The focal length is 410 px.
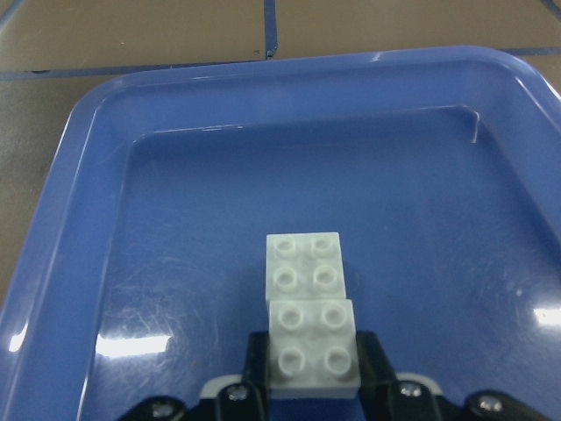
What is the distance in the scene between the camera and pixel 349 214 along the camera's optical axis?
212 millimetres

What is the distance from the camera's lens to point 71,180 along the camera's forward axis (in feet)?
0.643

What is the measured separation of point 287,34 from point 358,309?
0.791ft

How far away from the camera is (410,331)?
17.2 centimetres

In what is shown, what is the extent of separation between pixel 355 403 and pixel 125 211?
0.483 ft

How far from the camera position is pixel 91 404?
15.8cm

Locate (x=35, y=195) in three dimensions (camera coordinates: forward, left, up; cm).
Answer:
(22.9, 13.9, 0.9)

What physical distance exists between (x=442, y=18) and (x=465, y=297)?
260mm

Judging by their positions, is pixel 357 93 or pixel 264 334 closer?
pixel 264 334

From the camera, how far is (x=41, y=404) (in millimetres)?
147

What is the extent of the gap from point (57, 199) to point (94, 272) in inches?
1.48

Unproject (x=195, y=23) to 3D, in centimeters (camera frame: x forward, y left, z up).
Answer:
(34.8, 7.4, 16.0)

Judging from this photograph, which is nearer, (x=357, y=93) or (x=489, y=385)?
(x=489, y=385)

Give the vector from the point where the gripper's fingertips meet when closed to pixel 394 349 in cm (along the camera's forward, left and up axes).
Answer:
(0.7, -3.4, 0.1)

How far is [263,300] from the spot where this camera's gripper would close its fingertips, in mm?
35

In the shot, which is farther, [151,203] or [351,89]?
[351,89]

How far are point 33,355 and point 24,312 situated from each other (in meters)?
0.016

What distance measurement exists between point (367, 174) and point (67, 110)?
0.206 metres

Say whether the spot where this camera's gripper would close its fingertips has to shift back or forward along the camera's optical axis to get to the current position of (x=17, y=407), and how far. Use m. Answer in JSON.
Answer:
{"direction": "back", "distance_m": 0.023}

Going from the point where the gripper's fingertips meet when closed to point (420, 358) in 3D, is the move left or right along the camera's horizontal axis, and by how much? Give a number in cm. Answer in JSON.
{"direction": "right", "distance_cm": 4.4}

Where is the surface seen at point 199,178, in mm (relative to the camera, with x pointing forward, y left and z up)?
(231, 47, 18)

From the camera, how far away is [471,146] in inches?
9.41

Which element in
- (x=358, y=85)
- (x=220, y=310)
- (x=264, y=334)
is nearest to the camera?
(x=264, y=334)

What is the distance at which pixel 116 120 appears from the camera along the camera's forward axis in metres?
0.242

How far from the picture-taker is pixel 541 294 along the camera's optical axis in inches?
7.07

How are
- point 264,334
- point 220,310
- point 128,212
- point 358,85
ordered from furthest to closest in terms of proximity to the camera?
point 358,85, point 128,212, point 220,310, point 264,334

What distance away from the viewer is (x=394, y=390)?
114mm
